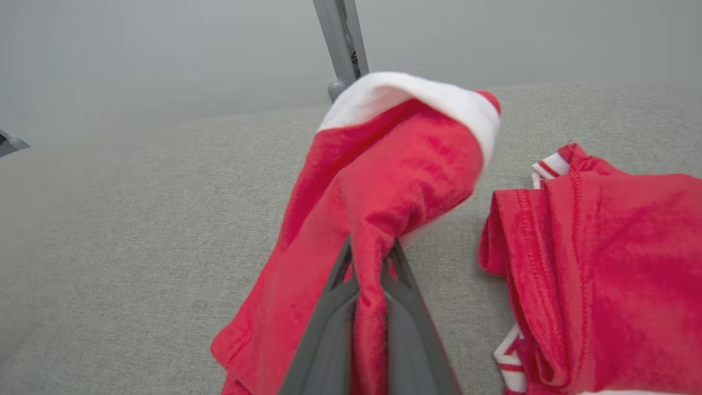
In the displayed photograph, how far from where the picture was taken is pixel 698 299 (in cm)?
11.7

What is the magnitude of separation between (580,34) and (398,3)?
31.4 cm

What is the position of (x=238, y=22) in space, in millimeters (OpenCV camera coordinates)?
(-205, -319, 591)

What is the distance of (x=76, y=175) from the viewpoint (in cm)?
39.7

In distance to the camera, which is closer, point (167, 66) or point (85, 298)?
point (85, 298)

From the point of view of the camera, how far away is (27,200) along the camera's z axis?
1.261ft

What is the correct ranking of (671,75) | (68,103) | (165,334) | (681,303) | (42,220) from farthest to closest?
(68,103), (671,75), (42,220), (165,334), (681,303)

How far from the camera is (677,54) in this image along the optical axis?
0.502m

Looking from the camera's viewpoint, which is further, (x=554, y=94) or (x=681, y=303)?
(x=554, y=94)

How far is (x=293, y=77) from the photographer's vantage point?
65.7 centimetres

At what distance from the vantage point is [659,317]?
119mm

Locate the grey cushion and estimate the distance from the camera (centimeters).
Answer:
[119, 213], 34.5 centimeters

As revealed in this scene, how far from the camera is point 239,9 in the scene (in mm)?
575

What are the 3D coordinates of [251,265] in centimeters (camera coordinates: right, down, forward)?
(-8.1, 5.6, 25.8)

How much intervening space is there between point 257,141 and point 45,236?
0.251 meters

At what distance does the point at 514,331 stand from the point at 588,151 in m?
0.159

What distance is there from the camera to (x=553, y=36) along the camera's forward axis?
52.5cm

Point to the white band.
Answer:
(405, 96)

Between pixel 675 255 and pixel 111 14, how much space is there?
2.768 ft

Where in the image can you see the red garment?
[405, 169]
